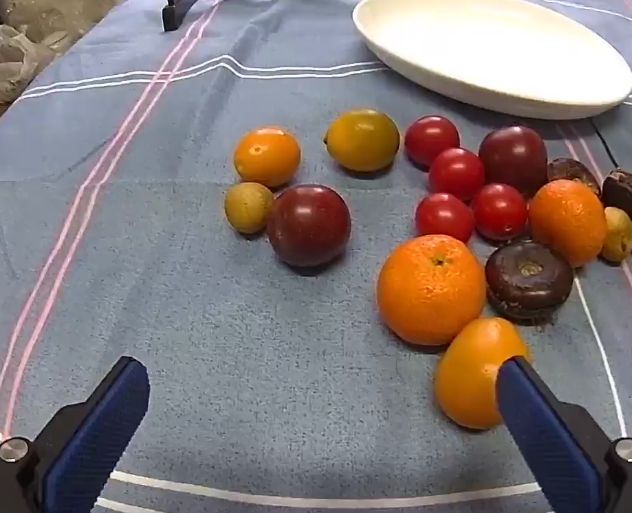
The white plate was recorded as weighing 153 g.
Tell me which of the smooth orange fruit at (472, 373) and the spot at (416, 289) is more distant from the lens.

the spot at (416, 289)

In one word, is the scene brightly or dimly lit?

Brightly

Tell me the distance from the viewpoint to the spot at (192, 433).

15.4cm

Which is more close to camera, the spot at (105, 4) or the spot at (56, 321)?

the spot at (56, 321)

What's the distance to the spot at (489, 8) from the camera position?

37.9cm

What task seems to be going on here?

A robot gripper seems to be picking up or sorting fruit.

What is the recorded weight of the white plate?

153 g

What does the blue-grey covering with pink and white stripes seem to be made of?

Woven fabric

